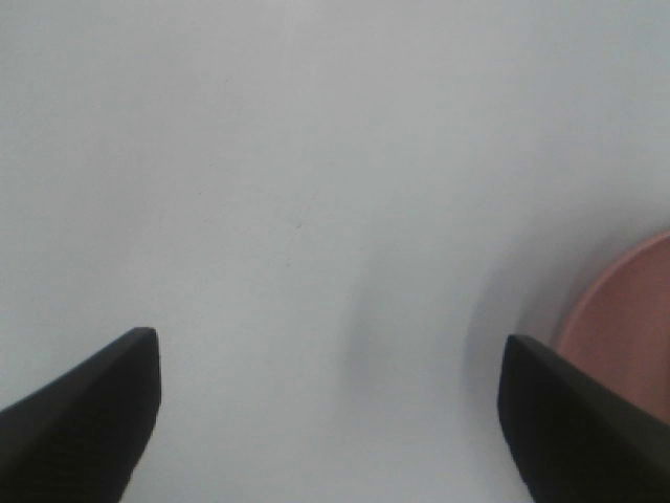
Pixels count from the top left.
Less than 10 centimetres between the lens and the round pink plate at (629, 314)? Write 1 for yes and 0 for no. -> 0
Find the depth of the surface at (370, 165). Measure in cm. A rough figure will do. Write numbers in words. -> twenty-nine centimetres
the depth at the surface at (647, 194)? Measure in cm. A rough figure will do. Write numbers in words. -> twenty-eight centimetres
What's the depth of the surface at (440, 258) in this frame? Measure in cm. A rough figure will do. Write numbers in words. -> twenty-eight centimetres
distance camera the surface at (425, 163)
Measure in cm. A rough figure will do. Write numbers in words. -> twenty-nine centimetres
